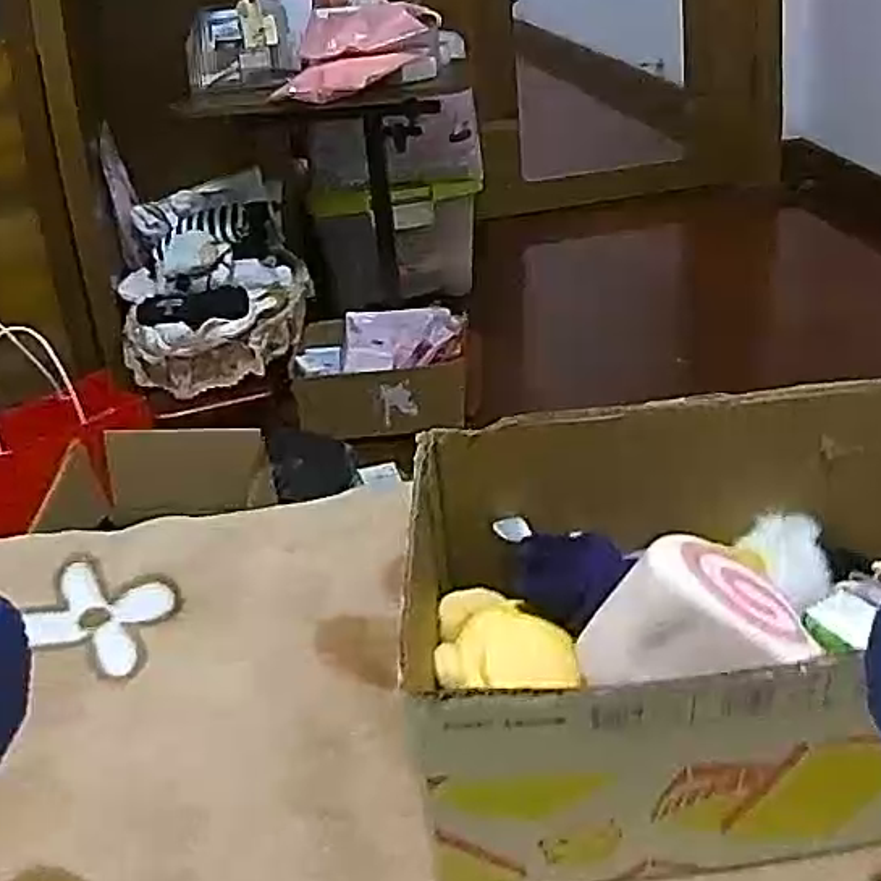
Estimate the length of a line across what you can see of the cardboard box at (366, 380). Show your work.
True size ≈ 23.6 cm
Endpoints: (293, 380), (466, 380)
Size in pixels = 466 - 293 = 173 px
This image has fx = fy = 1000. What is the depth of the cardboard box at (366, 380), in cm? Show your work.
Distance from the camera = focal length * true size / size in pixels = 1000 * 23.6 / 173 = 136.4 cm
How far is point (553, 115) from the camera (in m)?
2.160
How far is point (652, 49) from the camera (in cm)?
215.3
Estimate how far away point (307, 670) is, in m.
0.421
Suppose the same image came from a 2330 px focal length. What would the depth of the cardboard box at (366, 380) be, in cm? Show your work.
Distance from the camera = focal length * true size / size in pixels = 2330 * 23.6 / 173 = 317.8 cm
